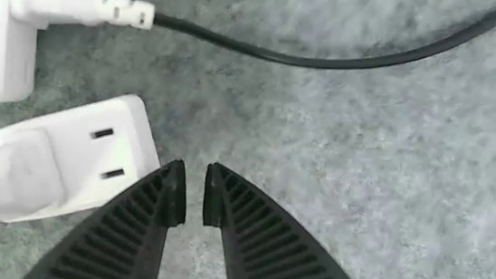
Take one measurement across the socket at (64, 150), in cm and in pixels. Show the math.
True size ≈ 2.9 cm
Edges: (55, 113), (80, 210)
Size in the image = √((80 − 55)² + (210 − 113)²) = 100 px
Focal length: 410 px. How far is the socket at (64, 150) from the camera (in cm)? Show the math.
Distance from the camera = focal length × true size ÷ size in the image = 410 × 2.9 ÷ 100 = 11.9 cm
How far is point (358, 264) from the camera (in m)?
0.146
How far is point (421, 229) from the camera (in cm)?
14.6
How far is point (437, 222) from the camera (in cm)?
14.6
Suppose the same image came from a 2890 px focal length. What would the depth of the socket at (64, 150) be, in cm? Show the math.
Distance from the camera = focal length × true size ÷ size in the image = 2890 × 2.9 ÷ 100 = 83.8 cm
